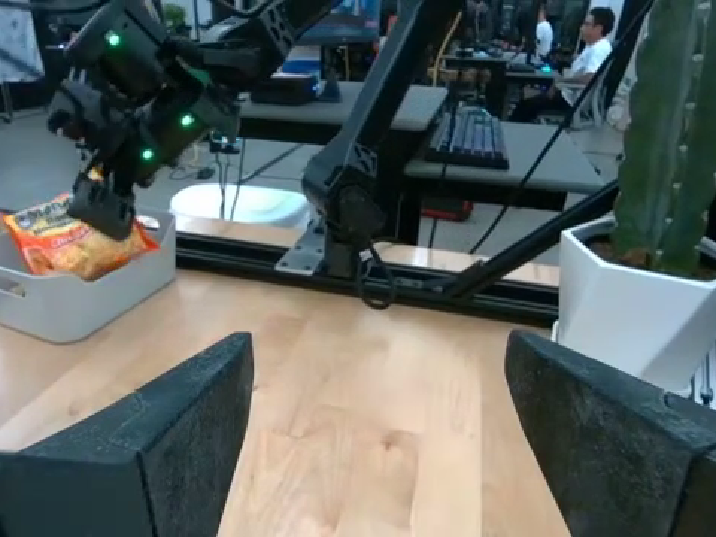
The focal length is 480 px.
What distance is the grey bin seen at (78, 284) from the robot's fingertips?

around 0.450 m

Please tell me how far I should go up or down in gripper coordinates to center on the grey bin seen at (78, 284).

down by 0.117 m

